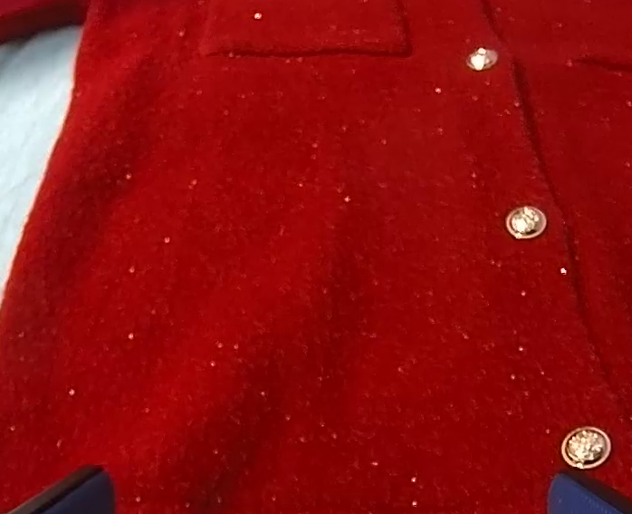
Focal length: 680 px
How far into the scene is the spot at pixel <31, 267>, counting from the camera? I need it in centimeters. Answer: 27.6 cm
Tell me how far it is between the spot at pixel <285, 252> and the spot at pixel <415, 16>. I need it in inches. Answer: 7.7 in
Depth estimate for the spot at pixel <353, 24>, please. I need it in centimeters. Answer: 38.2 cm
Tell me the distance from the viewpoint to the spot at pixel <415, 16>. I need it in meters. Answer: 0.395 m
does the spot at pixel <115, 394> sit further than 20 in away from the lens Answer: No
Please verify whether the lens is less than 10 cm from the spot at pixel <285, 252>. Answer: No
